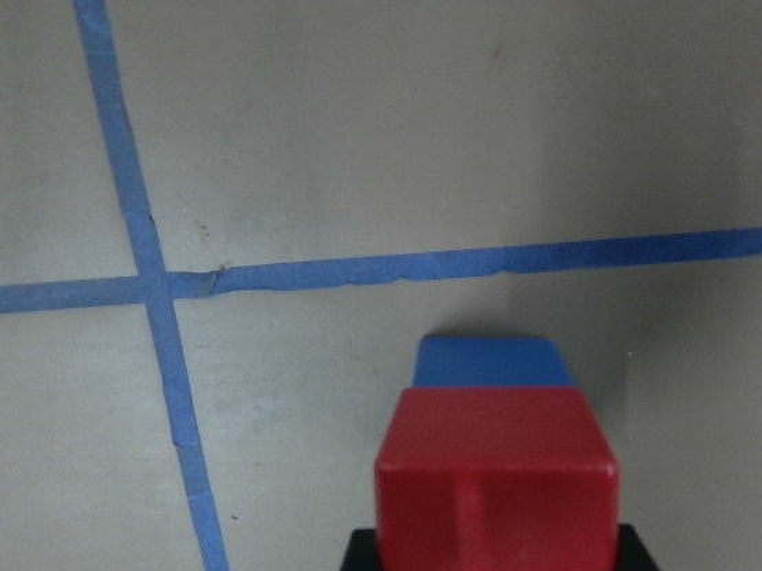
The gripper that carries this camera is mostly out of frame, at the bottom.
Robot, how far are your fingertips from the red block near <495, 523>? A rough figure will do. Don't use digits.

One inch.

